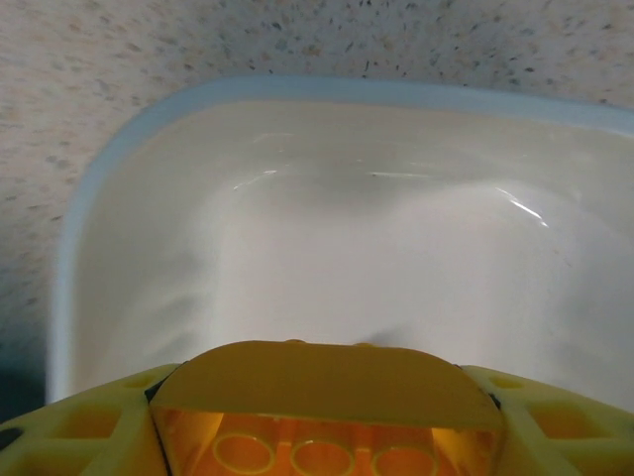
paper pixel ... Paper not found.
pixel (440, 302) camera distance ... 146 millimetres.
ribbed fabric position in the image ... No ribbed fabric in this image.
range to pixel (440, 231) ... 143 millimetres.
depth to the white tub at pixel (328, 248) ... 147 millimetres.
